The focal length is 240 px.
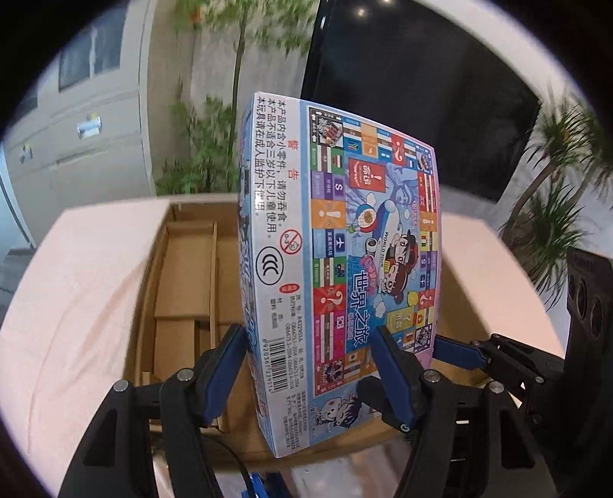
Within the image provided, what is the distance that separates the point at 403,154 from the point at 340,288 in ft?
0.321

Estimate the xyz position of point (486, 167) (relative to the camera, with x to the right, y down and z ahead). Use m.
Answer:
(0.786, -0.368, 0.771)

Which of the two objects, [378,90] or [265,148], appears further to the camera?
[378,90]

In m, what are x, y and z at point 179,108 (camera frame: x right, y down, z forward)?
(-0.471, -0.531, 0.675)

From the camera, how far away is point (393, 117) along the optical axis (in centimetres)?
64.7

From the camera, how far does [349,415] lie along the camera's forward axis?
0.397 ft

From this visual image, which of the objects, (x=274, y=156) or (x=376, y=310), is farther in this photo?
(x=376, y=310)

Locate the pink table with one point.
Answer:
(83, 290)

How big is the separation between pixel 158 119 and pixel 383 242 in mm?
765

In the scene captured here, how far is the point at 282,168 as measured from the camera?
0.327 ft

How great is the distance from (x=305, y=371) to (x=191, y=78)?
3.326 feet

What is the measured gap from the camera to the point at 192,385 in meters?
0.065

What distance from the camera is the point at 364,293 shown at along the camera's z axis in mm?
122

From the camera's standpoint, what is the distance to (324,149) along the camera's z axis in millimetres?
110

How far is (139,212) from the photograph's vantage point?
0.419 metres

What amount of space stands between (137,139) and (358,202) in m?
0.662

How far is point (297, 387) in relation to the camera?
0.339 ft

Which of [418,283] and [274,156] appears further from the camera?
[418,283]
